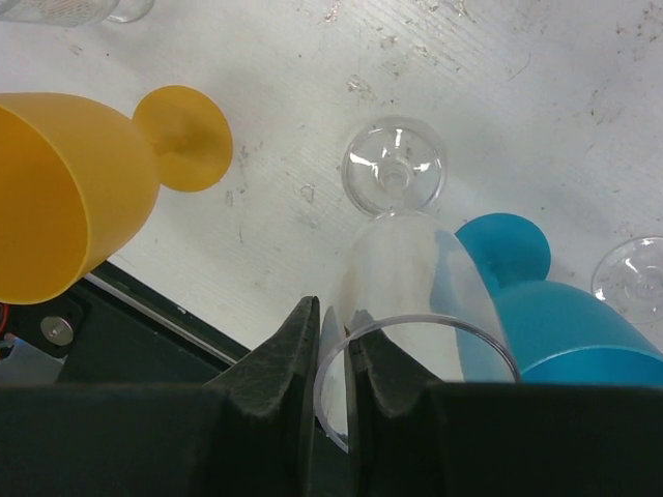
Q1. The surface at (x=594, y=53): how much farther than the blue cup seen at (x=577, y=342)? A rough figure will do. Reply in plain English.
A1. I'd say 102 millimeters.

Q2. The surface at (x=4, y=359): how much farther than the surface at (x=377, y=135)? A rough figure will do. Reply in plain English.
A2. I'd say 125 millimeters.

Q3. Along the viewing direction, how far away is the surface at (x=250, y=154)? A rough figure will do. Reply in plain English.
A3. Maybe 318 millimeters.

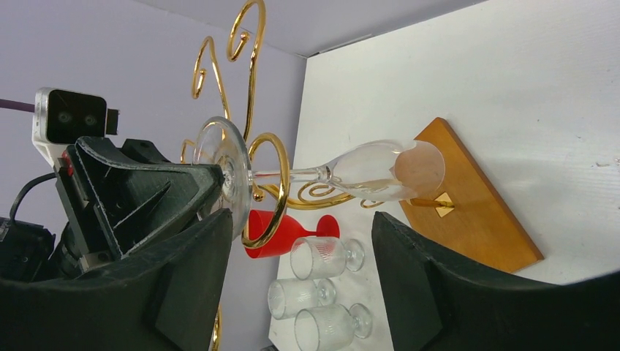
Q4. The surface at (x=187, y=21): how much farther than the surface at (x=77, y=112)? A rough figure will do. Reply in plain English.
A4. I'd say 374 millimeters.

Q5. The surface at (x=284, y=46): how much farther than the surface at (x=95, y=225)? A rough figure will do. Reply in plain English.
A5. I'd say 510 millimeters.

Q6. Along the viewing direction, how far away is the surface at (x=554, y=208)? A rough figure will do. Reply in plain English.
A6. Maybe 331 millimeters.

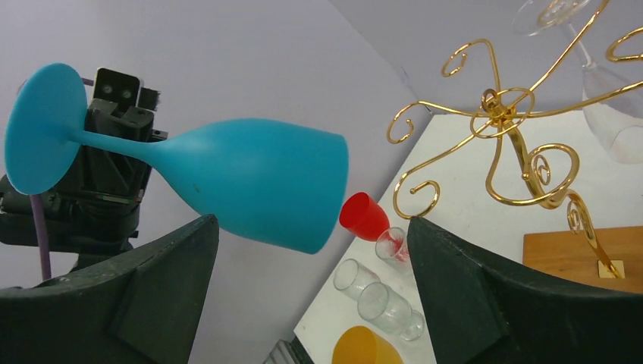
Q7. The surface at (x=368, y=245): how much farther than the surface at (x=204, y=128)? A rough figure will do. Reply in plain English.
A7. I'd say 621 millimeters.

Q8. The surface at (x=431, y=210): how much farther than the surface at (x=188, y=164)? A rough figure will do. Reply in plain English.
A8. I'd say 546 millimeters.

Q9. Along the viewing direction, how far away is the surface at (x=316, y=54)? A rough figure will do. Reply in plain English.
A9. Maybe 776 millimeters.

